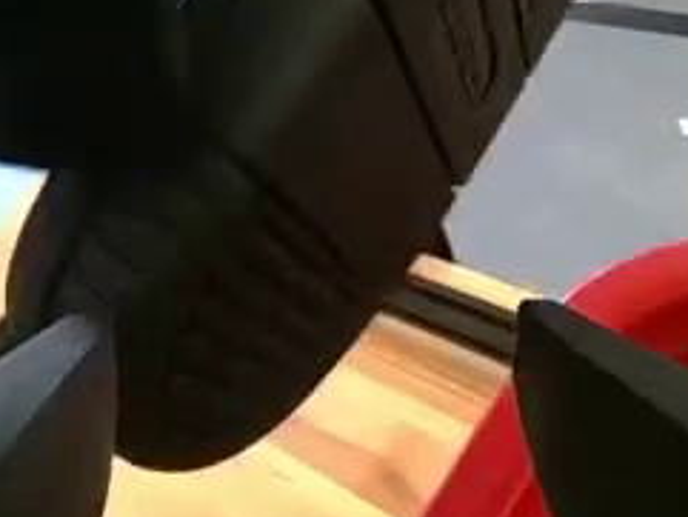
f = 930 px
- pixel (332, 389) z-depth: 20 inches
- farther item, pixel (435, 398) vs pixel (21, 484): pixel (435, 398)
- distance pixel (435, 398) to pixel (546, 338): 15 inches
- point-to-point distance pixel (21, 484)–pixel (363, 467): 16 inches
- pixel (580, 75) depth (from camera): 77 inches
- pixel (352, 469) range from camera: 18 inches
